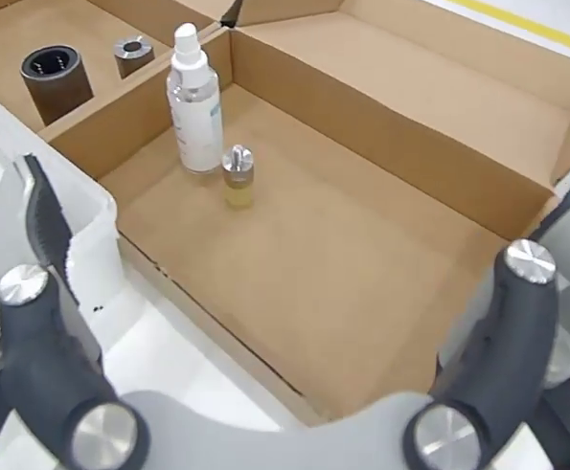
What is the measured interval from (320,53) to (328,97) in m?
0.050

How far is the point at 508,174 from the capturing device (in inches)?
13.14

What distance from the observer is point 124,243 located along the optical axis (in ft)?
1.064

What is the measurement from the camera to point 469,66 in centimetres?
49.5

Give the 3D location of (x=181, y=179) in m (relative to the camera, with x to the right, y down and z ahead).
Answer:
(-0.093, -0.048, 0.402)

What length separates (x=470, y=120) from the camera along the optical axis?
378mm

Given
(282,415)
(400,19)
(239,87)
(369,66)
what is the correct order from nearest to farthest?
(282,415), (369,66), (239,87), (400,19)

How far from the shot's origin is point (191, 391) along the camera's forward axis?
0.316 metres

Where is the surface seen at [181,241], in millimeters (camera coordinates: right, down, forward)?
(-83, 4, 369)

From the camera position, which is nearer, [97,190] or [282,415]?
[97,190]

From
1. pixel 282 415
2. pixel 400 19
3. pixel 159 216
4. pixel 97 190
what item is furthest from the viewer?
pixel 400 19

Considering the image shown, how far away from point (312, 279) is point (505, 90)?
0.988 ft

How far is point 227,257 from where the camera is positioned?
0.363 meters

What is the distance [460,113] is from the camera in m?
0.386

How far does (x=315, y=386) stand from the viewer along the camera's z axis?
315 mm

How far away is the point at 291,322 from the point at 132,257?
12.0 centimetres

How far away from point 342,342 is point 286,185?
0.455 feet

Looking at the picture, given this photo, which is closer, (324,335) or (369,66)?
(324,335)

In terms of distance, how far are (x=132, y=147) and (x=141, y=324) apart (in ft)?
0.520

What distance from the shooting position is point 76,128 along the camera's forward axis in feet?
1.141

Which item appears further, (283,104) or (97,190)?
(283,104)

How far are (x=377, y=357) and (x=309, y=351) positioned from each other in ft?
0.149

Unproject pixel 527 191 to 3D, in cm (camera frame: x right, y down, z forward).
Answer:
(17.7, -3.0, 33.2)
